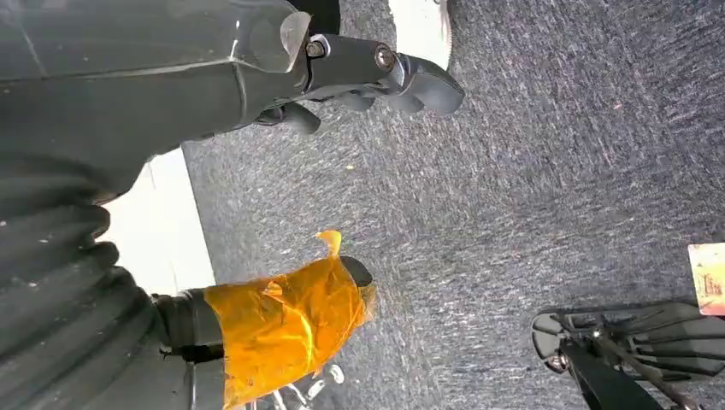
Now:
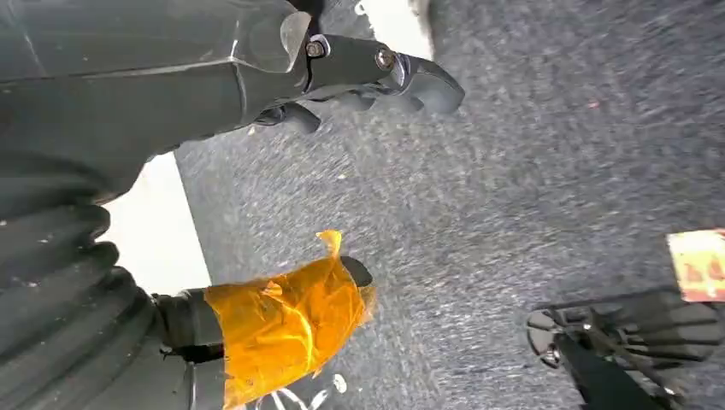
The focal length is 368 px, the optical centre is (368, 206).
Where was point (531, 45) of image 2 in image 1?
[556, 40]
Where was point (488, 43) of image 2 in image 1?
[511, 37]
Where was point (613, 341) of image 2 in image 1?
[622, 349]
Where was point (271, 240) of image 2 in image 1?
[274, 227]
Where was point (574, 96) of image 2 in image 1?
[599, 96]
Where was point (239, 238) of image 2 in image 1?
[242, 223]
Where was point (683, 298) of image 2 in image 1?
[699, 310]
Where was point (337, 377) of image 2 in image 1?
[334, 367]
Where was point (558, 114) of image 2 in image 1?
[580, 114]
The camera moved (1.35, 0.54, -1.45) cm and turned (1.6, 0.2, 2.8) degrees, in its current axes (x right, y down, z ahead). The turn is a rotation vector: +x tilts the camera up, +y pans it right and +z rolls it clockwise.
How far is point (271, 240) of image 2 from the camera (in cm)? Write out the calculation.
In image 1: (274, 227)
Lens distortion: small
With the camera's turn undone = (274, 227) rotated by (-1.6, -0.2, -2.8) degrees = (274, 242)
Shift in x = 274 - 271 = 3 px, too small to triangulate
Depth: about 105.7 cm
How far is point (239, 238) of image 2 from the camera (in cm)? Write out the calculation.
In image 1: (242, 223)
Lens distortion: small
With the camera's turn undone = (242, 223) rotated by (-1.6, -0.2, -2.8) degrees = (242, 240)
Shift in x = 242 - 239 = 3 px, too small to triangulate
Depth: about 116.0 cm
